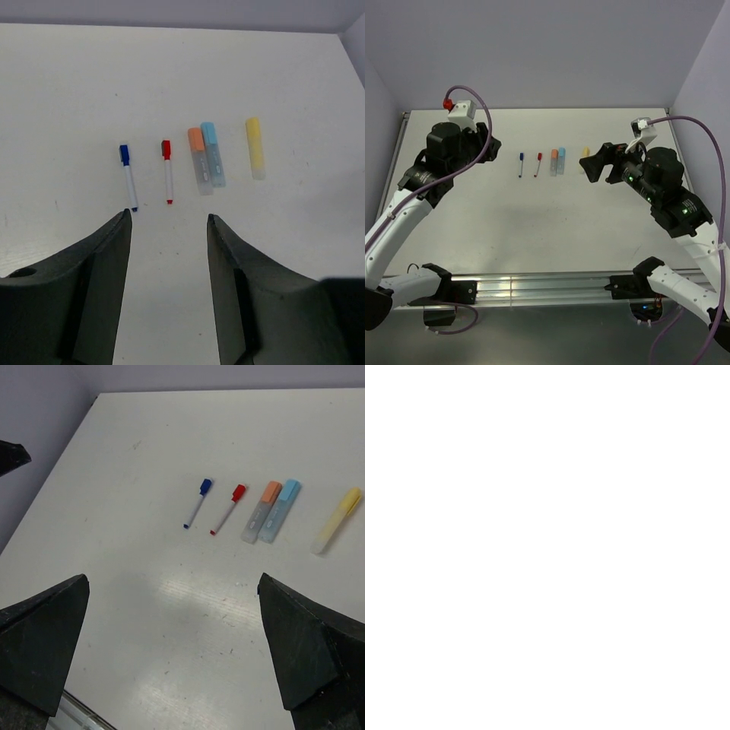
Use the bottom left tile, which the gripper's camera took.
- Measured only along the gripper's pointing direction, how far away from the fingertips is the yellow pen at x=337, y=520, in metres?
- 0.234 metres
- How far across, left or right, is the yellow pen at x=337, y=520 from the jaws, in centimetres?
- right: 23.5 centimetres
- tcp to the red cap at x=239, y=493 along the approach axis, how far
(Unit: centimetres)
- 33.8 centimetres
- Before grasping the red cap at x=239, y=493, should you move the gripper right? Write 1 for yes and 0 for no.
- 1
